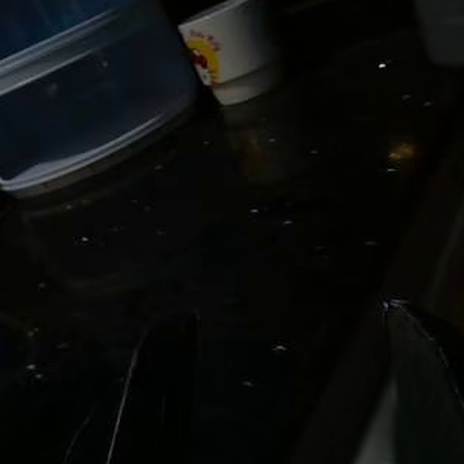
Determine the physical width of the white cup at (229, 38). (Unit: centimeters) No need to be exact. About 8 centimeters, judging by the image.
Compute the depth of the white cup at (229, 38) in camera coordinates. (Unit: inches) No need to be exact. Roughly 21 inches.
